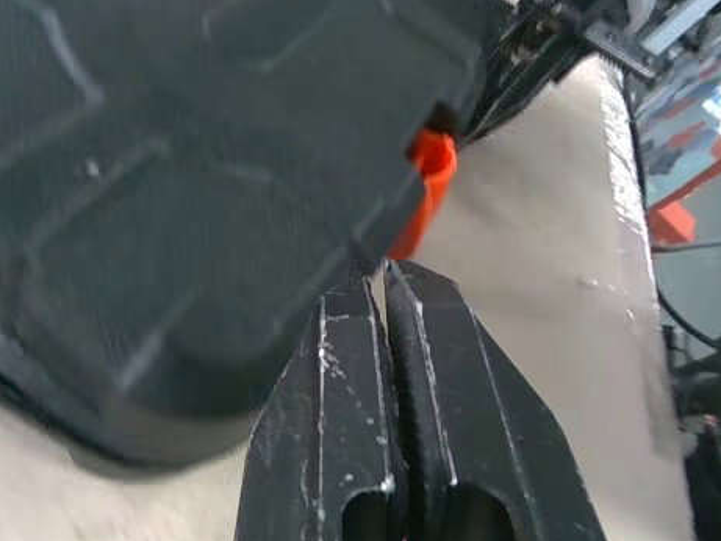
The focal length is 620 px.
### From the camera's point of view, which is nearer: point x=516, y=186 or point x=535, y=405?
Point x=535, y=405

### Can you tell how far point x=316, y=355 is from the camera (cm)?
7.0 centimetres

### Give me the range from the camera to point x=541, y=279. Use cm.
27.7 centimetres

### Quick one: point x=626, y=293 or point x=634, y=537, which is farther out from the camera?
Point x=626, y=293

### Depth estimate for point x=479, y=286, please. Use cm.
25.1 centimetres

